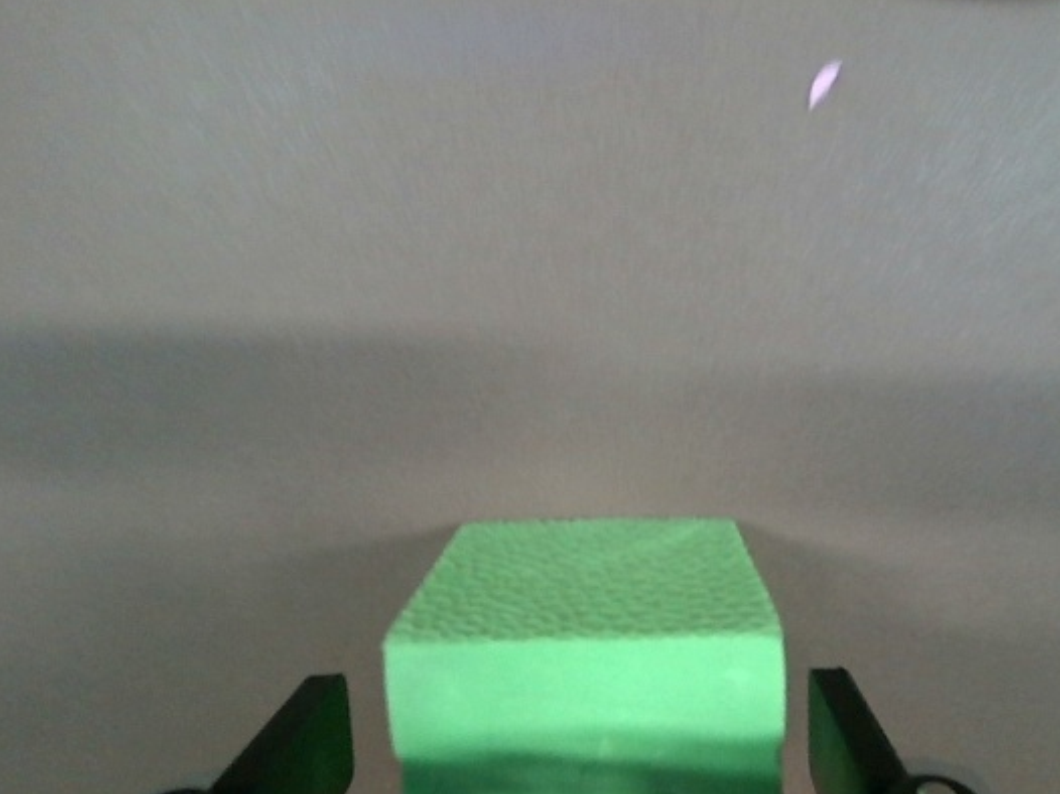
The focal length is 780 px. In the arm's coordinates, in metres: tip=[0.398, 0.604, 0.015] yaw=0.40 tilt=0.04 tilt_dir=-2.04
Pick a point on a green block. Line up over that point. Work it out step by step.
Green block: at (585, 686)
Going straight down, the gripper lands at: (582, 682)
Offset right in the picture ≈ 0.006 m
Offset up in the picture ≈ 0.024 m
Picture right, in the arm's axes = (cos(yaw), sin(yaw)) = (cos(0.40), sin(0.40)) = (0.921, 0.389)
Picture up, in the arm's axes = (-sin(yaw), cos(yaw)) = (-0.389, 0.921)
Move = offset right × picture right + offset up × picture up = 0.006 × (0.921, 0.389) + 0.024 × (-0.389, 0.921) = (-0.004, 0.024) m
New position = tip + move = (0.398, 0.604) + (-0.004, 0.024) = (0.394, 0.628) m
Distance to move = √((-0.004)² + 0.024²) = 0.024 m
Lined up already (within 0.02 m)? 0.024 ≥ 0.02, so no
